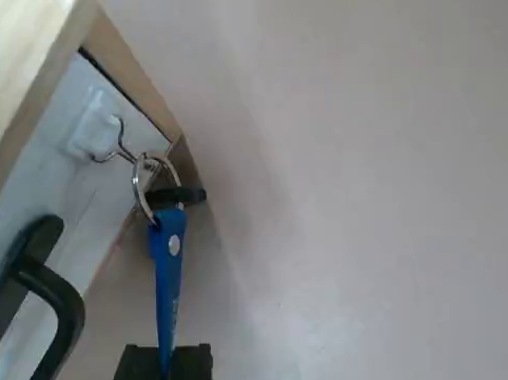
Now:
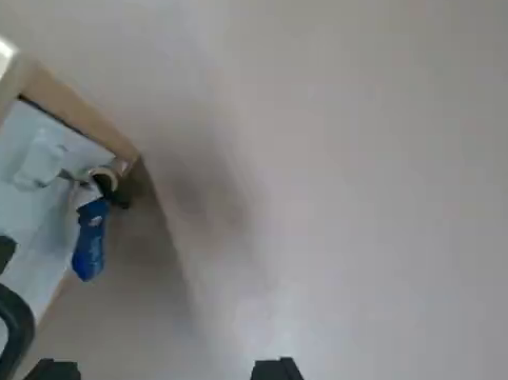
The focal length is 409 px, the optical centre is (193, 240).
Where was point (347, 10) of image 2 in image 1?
out of view
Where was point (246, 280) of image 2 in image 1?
[294, 269]
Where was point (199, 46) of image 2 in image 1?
[246, 17]
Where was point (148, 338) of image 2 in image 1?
[189, 329]
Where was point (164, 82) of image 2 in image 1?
[208, 56]
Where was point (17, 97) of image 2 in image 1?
[77, 49]
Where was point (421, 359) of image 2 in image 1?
[486, 356]
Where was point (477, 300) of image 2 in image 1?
out of view
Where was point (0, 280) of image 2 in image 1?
[47, 264]
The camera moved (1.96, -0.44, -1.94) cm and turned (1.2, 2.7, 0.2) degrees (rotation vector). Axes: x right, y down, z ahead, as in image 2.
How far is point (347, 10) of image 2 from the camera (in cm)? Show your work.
Same point in image 1: out of view, so can't triangulate
Depth ≈ 31.2 cm
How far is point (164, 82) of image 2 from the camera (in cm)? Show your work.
Same point in image 1: (208, 56)
Lens distortion: small
With the camera's turn undone = (208, 56) rotated by (-1.2, -2.7, -0.2) degrees = (188, 66)
Shift in x = 188 − 164 = 24 px
Pixels from centre = 188 − 193 = -5 px
Depth = (focal length × move right − pixels from centre × move ahead) / shift = (409 × 1.96 − (-5) × (-1.94)) / 24 = (801.64 − 9.7) / 24 = 791.94 / 24 = 33.0 cm
